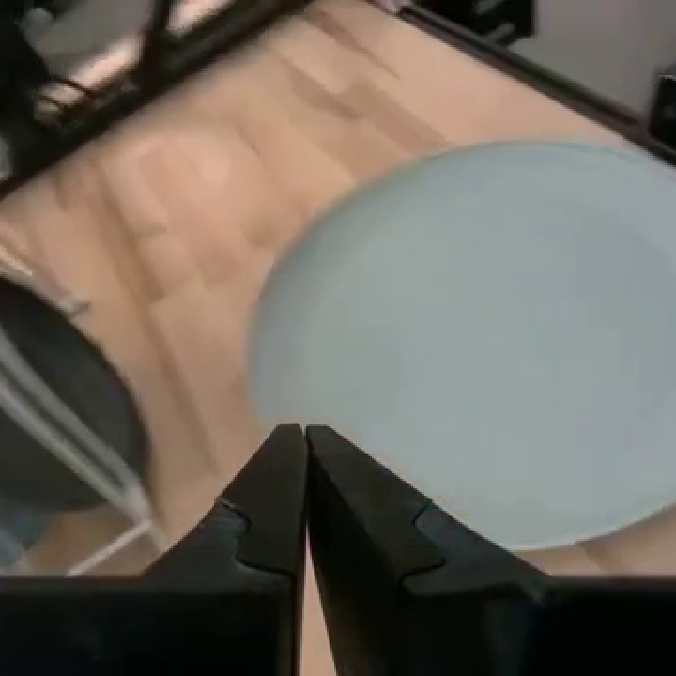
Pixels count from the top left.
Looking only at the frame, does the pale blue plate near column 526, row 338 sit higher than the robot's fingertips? Yes
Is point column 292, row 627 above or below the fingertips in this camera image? Below
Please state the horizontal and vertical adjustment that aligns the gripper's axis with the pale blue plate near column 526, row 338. Right 13.8 cm, down 5.3 cm
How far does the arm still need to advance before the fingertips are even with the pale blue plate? About 21.2 cm
